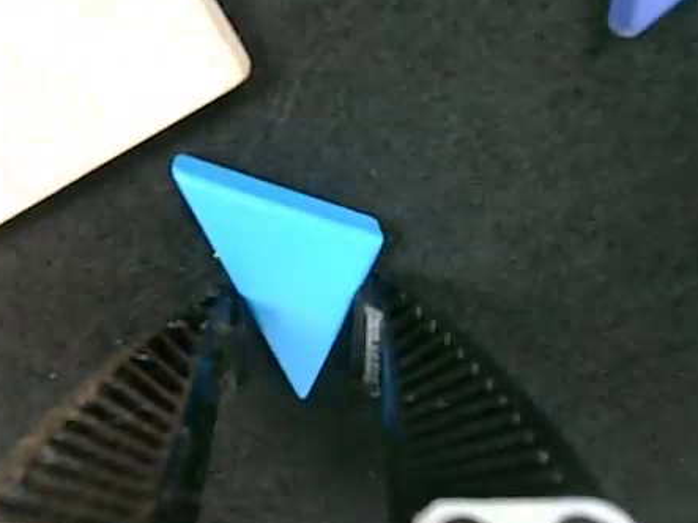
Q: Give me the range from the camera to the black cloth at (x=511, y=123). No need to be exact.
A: Roughly 12 cm
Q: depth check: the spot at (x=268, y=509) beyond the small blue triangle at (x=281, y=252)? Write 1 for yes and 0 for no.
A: 1
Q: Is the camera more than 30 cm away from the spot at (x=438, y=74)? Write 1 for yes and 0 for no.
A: 0
